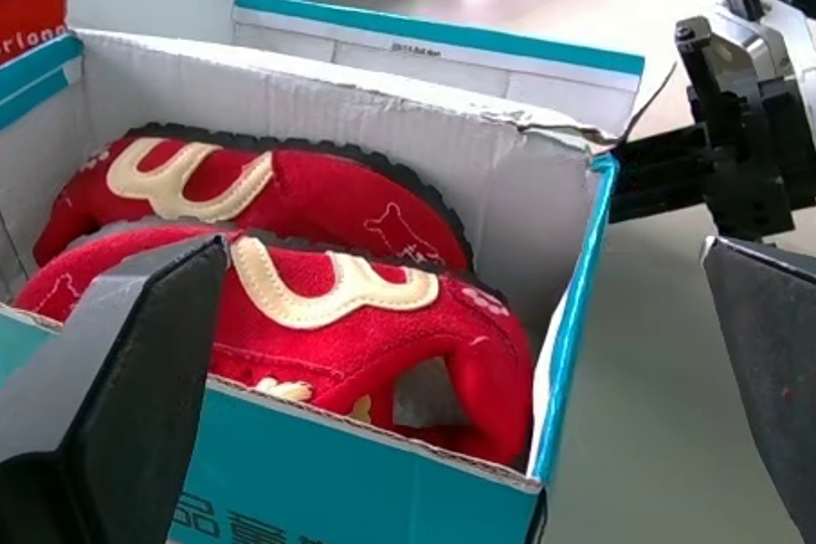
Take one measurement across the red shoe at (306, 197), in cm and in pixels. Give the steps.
True size ≈ 13.3 cm
Endpoints: (61, 194), (441, 199)
Size in the image = √((441 - 61)² + (199 - 194)²) = 380 px
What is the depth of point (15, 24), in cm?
32.7
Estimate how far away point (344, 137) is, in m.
0.235
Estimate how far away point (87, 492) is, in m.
0.061
